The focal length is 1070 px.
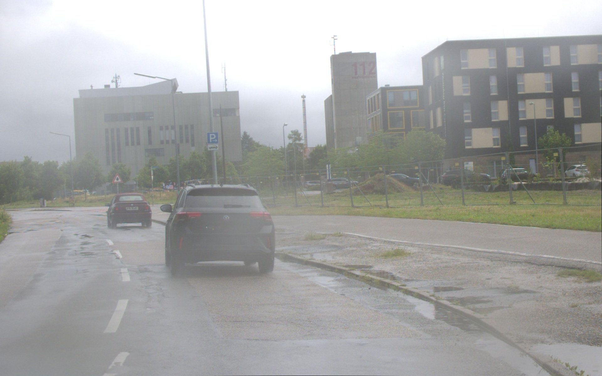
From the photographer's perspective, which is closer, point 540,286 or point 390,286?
point 540,286

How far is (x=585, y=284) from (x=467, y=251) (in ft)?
20.6

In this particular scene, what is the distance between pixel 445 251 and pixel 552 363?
12.0 m

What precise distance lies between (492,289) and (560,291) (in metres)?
0.99

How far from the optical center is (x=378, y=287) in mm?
16859

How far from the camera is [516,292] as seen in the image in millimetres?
13962

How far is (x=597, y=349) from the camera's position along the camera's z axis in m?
9.46

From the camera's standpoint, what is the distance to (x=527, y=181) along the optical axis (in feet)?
124

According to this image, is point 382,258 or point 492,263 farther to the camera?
point 382,258

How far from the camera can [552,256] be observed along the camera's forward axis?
57.7 ft

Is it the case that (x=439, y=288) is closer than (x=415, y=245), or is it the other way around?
(x=439, y=288)

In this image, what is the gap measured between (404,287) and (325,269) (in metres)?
4.58

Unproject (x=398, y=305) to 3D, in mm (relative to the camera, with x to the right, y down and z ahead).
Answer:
(1248, 1511, 13415)

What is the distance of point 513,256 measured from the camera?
731 inches

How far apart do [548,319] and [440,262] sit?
778 cm

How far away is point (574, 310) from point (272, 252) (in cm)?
669

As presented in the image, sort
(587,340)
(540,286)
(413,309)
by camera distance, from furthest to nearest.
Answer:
1. (540,286)
2. (413,309)
3. (587,340)

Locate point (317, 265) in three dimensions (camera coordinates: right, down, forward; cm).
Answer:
(36, 157, 2084)

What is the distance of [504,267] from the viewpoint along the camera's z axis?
1757 centimetres

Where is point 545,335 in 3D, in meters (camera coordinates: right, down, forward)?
(2.36, 1.44, 10.27)

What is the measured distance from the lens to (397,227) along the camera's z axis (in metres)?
29.5

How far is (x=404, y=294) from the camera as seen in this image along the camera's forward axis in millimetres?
15129

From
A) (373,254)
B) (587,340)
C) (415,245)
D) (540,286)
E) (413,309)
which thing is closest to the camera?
(587,340)
